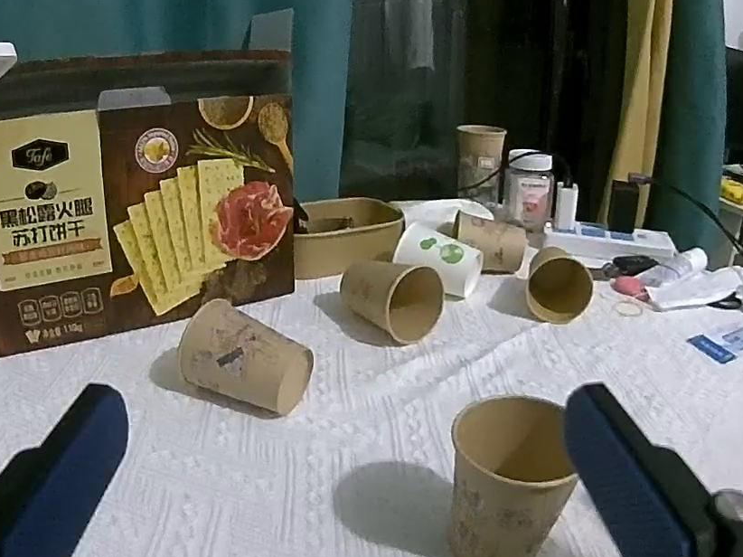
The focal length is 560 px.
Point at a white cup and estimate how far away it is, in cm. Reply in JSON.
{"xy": [457, 261], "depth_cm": 57.7}
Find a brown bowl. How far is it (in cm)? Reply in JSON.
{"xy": [332, 237], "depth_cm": 63.2}
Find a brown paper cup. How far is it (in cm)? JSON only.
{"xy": [528, 490], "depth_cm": 22.5}
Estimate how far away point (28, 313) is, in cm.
45.0
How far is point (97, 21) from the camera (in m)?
0.52
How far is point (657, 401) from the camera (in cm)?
40.1
